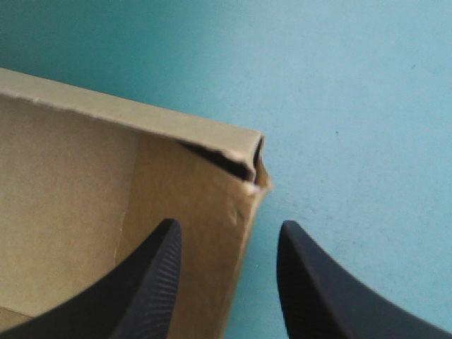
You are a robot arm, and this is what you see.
**I'm aiming for the box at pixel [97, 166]: left or right from here?**
Left

**Advance the TCP 20 centimeters along its approach direction: would it remain short of the box?**
No

